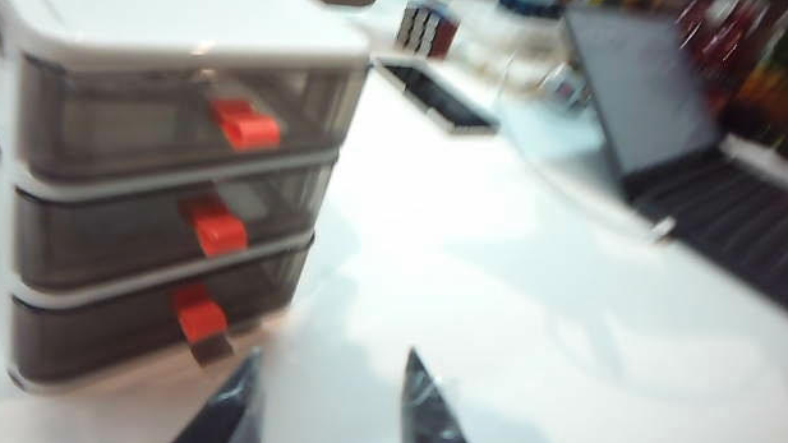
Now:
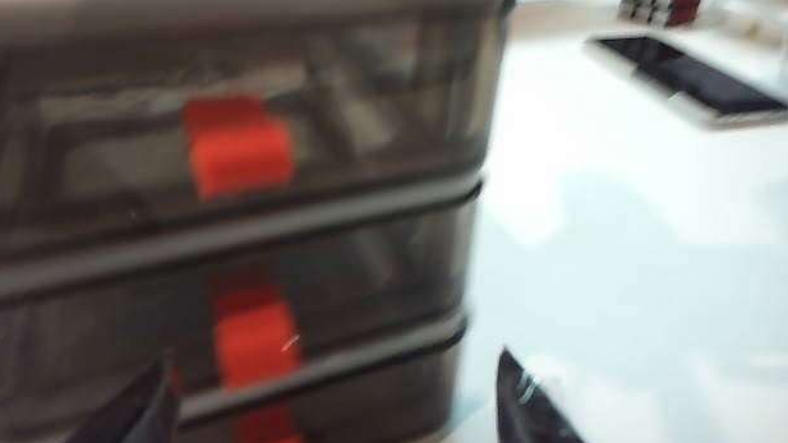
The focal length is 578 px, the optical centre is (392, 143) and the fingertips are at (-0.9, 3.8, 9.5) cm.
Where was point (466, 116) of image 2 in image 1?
[334, 120]
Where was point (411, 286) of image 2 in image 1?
[284, 213]
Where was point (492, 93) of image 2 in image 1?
[351, 112]
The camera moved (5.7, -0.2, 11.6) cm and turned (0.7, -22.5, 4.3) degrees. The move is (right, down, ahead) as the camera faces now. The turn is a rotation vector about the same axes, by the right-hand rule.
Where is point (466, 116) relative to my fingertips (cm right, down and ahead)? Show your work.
Same point in image 1: (334, 120)
Lens distortion: small
Without the rotation = (334, 120) rotated by (-0.7, 22.5, -4.3) degrees = (565, 122)
Shift in x = 565 - 466 = 99 px
Pixels from centre = 565 - 392 = 173 px
Depth = (focal length * move right - pixels from centre * move ahead) / shift = (578 * 5.7 - 173 * 11.6) / 99 = (3294.6 - 2006.8) / 99 = 1287.8 / 99 = 13.0 cm
Right of the camera = (x - centre x) * depth / focal length = (466 - 392) * 13.0 / 578 = 1.7 cm
Down from the camera = (y - centre y) * depth / focal length = (116 - 143) * 13.0 / 578 = -0.6 cm
From the fingertips = (right, down, depth) - fingertips = (1.7, -0.6, 13.0) - (-0.9, 3.8, 9.5) = (2.6, -4.4, 3.5) cm
Is that point where the fingertips would close? no
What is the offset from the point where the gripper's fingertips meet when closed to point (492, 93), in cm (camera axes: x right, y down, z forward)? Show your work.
Same point in image 1: (351, 112)
Lens distortion: small
Without the rotation = (351, 112) rotated by (-0.7, 22.5, -4.3) degrees = (582, 112)
Shift in x = 582 - 492 = 90 px
Pixels from centre = 582 - 392 = 190 px
Depth = (focal length * move right - pixels from centre * move ahead) / shift = (578 * 5.7 - 190 * 11.6) / 90 = (3294.6 - 2204) / 90 = 1090.6 / 90 = 12.1 cm
Right of the camera = (x - centre x) * depth / focal length = (492 - 392) * 12.1 / 578 = 2.1 cm
Down from the camera = (y - centre y) * depth / focal length = (93 - 143) * 12.1 / 578 = -1.0 cm
From the fingertips = (right, down, depth) - fingertips = (2.1, -1.0, 12.1) - (-0.9, 3.8, 9.5) = (3.0, -4.8, 2.6) cm
Is that point where the fingertips would close? no
